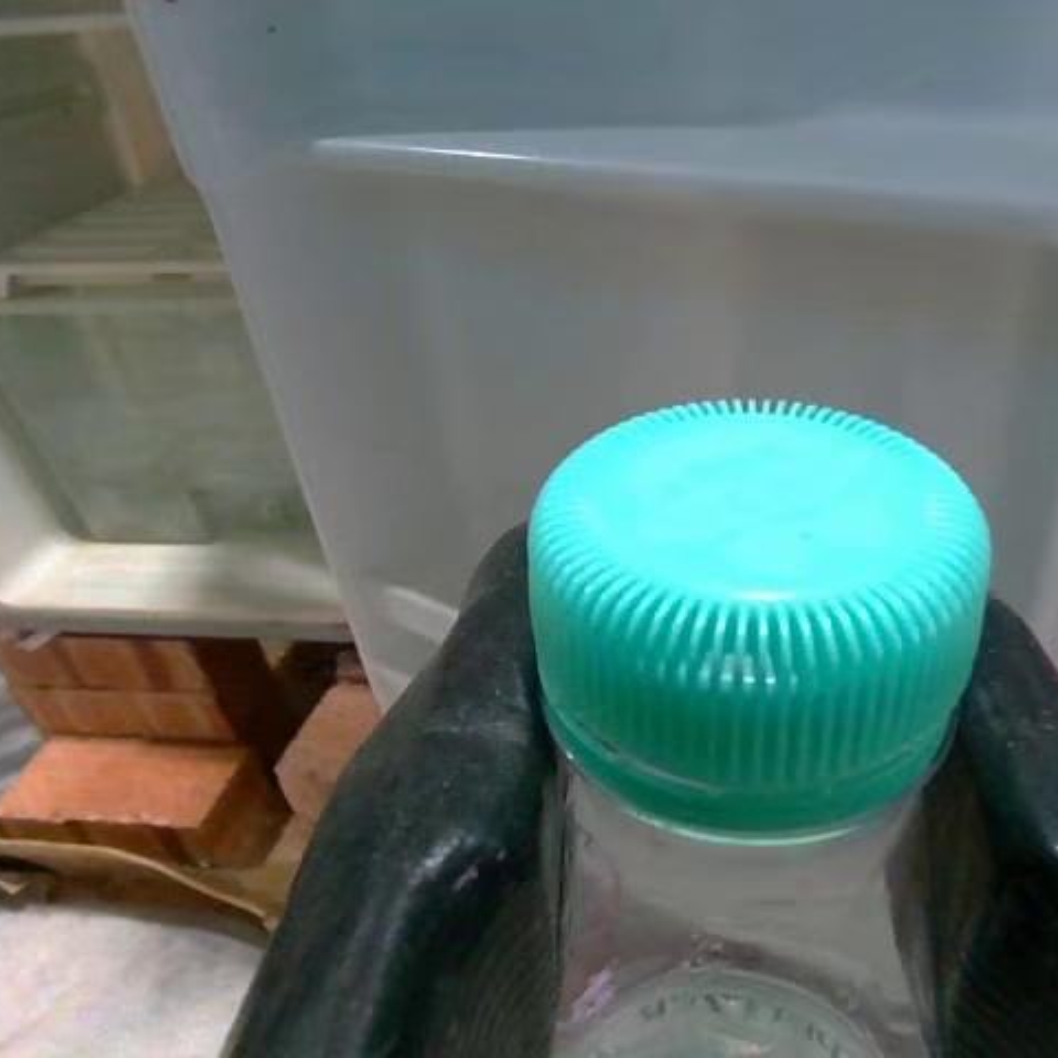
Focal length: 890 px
Query: Quick check: width of the green cap located at (759, 574)?
Result: 33 mm
Query: If I'm looking through this camera, how far away is the green cap located at (759, 574)?
Result: 60 mm
